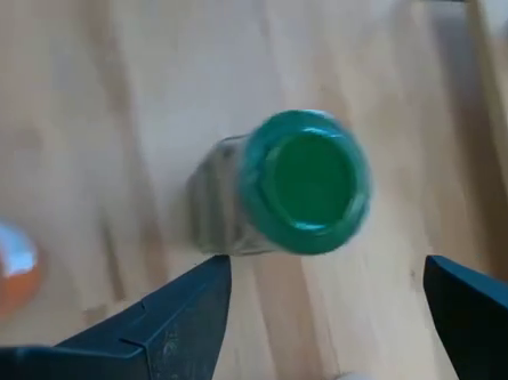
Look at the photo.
Relative to my fingers, the green-lidded jar at [293, 188] is on my left.
Ignoring sideways offset, the green-lidded jar at [293, 188] is ahead of the fingertips along the tool axis by 0.008 m.
